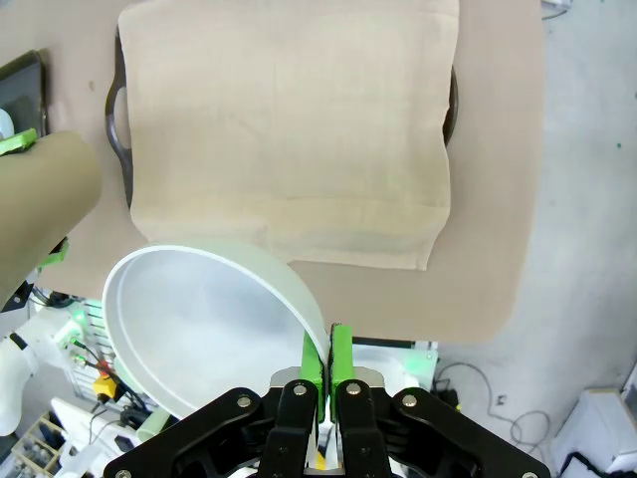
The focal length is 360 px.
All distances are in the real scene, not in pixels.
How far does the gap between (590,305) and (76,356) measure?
1937 millimetres

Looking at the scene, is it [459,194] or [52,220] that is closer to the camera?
[52,220]

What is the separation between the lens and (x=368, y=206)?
393mm

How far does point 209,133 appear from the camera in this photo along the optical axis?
0.405 metres

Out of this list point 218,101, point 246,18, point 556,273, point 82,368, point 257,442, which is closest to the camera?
point 257,442

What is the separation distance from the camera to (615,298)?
1257 mm

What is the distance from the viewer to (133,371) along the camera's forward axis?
16.8cm

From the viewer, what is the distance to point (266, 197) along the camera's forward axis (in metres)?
0.418

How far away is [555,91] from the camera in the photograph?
40.79 inches

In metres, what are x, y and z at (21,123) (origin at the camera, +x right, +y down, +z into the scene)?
(-0.524, -0.215, 0.453)

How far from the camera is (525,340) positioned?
4.648ft

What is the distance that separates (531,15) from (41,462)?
12.765 feet

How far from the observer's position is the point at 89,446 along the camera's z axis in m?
0.762

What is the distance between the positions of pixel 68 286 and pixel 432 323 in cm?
63.1

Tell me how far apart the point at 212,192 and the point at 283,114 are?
0.131 m

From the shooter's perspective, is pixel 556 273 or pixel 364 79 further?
pixel 556 273

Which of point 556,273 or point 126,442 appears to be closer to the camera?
point 126,442

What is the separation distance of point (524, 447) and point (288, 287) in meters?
2.290

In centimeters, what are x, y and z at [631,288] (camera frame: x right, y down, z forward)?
(145.3, 19.4, 122.4)

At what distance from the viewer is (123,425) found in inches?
33.87

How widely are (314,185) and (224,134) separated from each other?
12.3 centimetres

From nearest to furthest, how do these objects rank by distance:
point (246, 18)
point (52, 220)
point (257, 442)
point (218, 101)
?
point (257, 442) < point (52, 220) < point (246, 18) < point (218, 101)

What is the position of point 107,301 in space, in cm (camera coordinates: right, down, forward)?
(-10.1, 2.6, 15.2)
